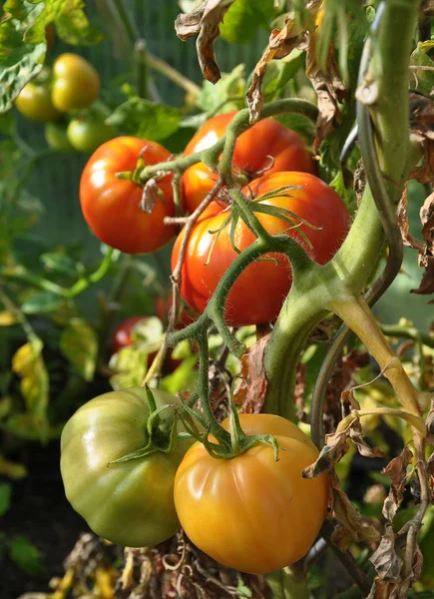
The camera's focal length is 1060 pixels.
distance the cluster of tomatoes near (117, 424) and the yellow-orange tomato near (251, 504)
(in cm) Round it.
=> 8
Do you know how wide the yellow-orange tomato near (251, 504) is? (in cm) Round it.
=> 7
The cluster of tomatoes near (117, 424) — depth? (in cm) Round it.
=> 49
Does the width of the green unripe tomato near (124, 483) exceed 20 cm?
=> Nope
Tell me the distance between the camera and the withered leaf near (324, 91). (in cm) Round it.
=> 51
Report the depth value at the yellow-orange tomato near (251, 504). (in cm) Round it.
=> 44
